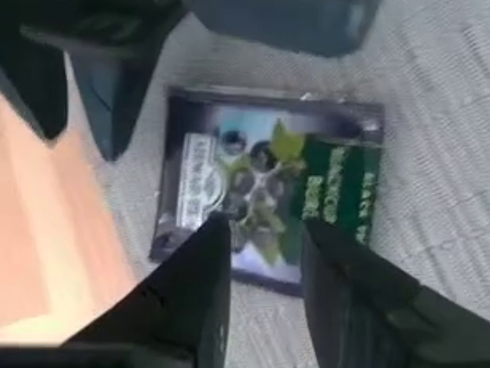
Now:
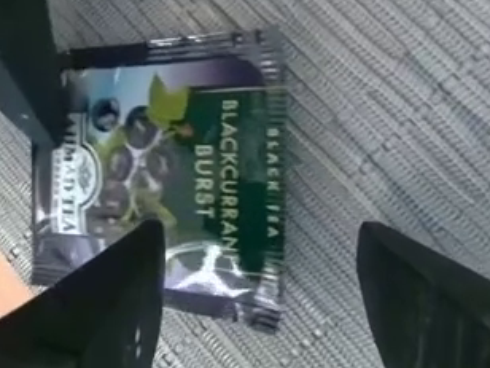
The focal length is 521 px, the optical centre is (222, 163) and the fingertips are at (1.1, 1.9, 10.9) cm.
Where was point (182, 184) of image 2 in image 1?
[293, 203]
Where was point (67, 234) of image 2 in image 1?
[187, 229]
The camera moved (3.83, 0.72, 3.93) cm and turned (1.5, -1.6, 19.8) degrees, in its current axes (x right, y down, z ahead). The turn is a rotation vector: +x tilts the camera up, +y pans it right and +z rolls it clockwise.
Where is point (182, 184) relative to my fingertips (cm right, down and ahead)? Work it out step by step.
Same point in image 1: (293, 203)
Lens distortion: small
Corrected for the turn = (293, 203) rotated by (-1.5, 1.6, -19.8) degrees = (320, 188)
Parallax in x = 320 - 182 = 138 px
Pixels from centre = 320 - 222 = 98 px
Depth = (focal length × move right - pixels from centre × move ahead) / parallax = (521 × 3.83 - 98 × 3.93) / 138 = (1995.43 - 385.14) / 138 = 1610.29 / 138 = 11.7 cm
Right of the camera = (x - centre x) × depth / focal length = (182 - 222) × 11.7 / 521 = -0.9 cm
Down from the camera = (y - centre y) × depth / focal length = (184 - 163) × 11.7 / 521 = 0.5 cm
Offset = (right, down, depth) - fingertips = (-0.9, 0.5, 11.7) - (1.1, 1.9, 10.9) = (-2.0, -1.4, 0.8) cm
Between the fingers? maybe
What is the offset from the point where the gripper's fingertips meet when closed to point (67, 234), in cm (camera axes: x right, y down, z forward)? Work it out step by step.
Same point in image 1: (187, 229)
Lens distortion: small
Corrected for the turn = (187, 229) rotated by (-1.5, 1.6, -19.8) degrees = (228, 248)
Parallax in x = 228 - 67 = 161 px
Pixels from centre = 228 - 222 = 6 px
Depth = (focal length × move right - pixels from centre × move ahead) / parallax = (521 × 3.83 - 6 × 3.93) / 161 = (1995.43 - 23.58) / 161 = 1971.85 / 161 = 12.2 cm
Right of the camera = (x - centre x) × depth / focal length = (67 - 222) × 12.2 / 521 = -3.6 cm
Down from the camera = (y - centre y) × depth / focal length = (234 - 163) × 12.2 / 521 = 1.7 cm
Offset = (right, down, depth) - fingertips = (-3.6, 1.7, 12.2) - (1.1, 1.9, 10.9) = (-4.7, -0.2, 1.3) cm
Between the fingers? maybe
